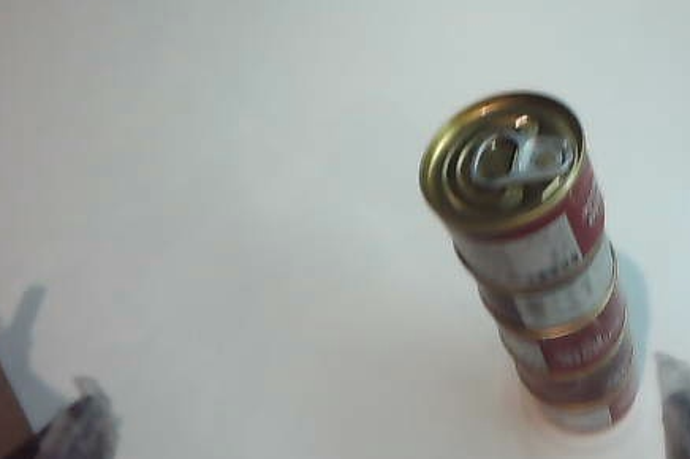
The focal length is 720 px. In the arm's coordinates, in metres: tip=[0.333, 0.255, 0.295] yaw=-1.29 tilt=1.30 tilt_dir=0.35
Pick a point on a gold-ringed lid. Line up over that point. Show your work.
Gold-ringed lid: pixel (505, 162)
Spot straight below the gripper: below the picture
Error right in the picture ~ 0.004 m
Error up in the picture ~ 0.107 m
Picture right, in the arm's axes = (cos(yaw), sin(yaw)) = (cos(-1.29), sin(-1.29)) = (0.277, -0.961)
Picture up, in the arm's axes = (-sin(yaw), cos(yaw)) = (0.961, 0.277)
Move = error right * picture right + error up * picture up = 0.004 * (0.277, -0.961) + 0.107 * (0.961, 0.277) = (0.104, 0.026) m
Target = tip + move = (0.333, 0.255) + (0.104, 0.026) = (0.437, 0.281) m
Length of the move = sqrt(0.104**2 + 0.026**2) = 0.107 m
Lined up already (within 0.02 m)? 0.107 >= 0.02, so no
